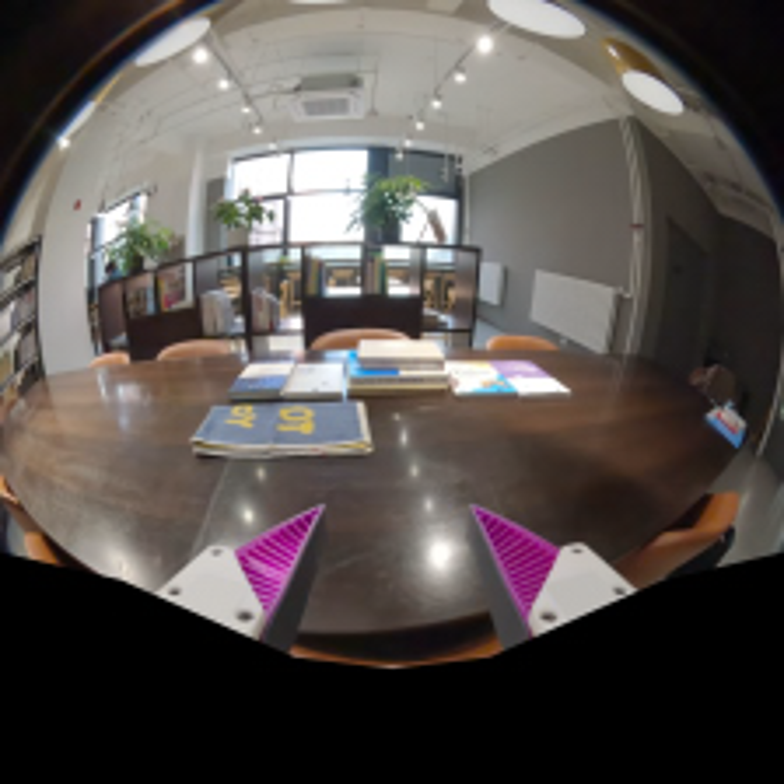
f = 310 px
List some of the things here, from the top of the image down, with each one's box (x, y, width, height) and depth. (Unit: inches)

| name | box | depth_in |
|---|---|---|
| green potted plant | [346, 175, 98, 70] | 65.3 |
| green potted plant | [214, 189, 62, 59] | 65.2 |
| white radiator | [528, 270, 92, 84] | 111.0 |
| orange chair | [312, 329, 98, 21] | 46.2 |
| orange chair | [158, 340, 73, 20] | 42.5 |
| stacked book | [346, 340, 102, 56] | 31.3 |
| stacked book | [444, 360, 126, 39] | 34.3 |
| stacked book | [228, 360, 118, 42] | 29.2 |
| blue and white book | [228, 364, 66, 38] | 30.0 |
| blue and white book | [192, 402, 179, 56] | 23.2 |

